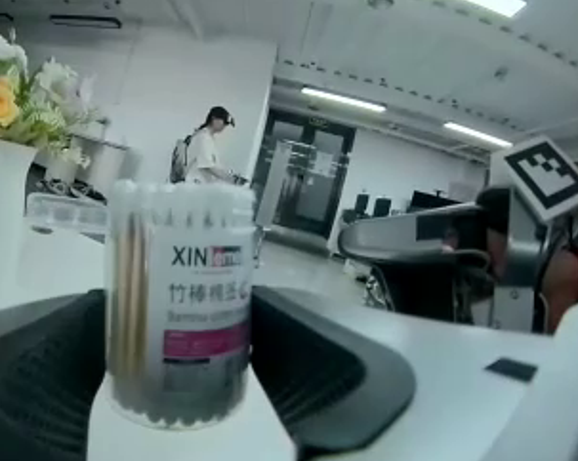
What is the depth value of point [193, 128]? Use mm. 3222
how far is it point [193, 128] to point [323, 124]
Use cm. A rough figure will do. 259
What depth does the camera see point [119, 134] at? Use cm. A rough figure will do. 304
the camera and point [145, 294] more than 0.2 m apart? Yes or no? no
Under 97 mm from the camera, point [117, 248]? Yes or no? yes
